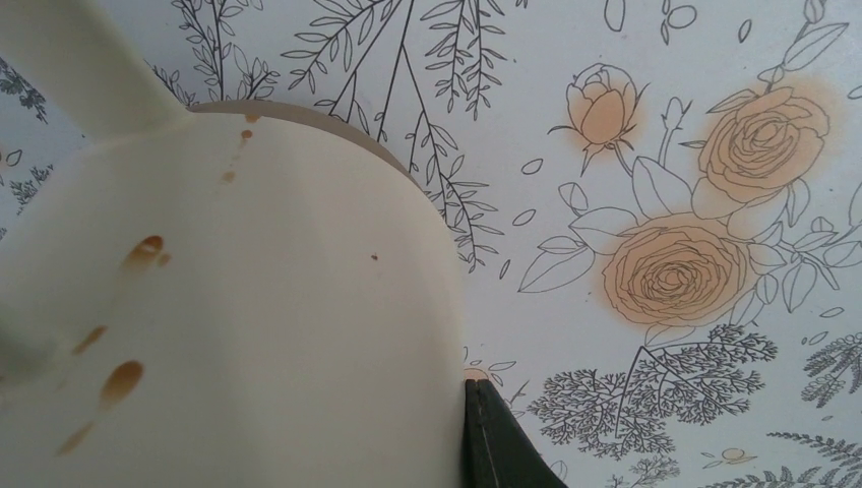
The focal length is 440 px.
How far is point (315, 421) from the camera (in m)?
0.050
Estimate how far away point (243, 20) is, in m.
0.107
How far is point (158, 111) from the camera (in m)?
0.067
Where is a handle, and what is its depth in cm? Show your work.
Location: (64, 45)
Edge pixels: (52, 102), (120, 33)
Span in pixels = √((120 − 52)² + (102 − 33)²) = 97 px
Actual span ≈ 1.4 cm
Depth = focal length × actual span ÷ span in pixels = 440 × 1.4 ÷ 97 = 6.4 cm
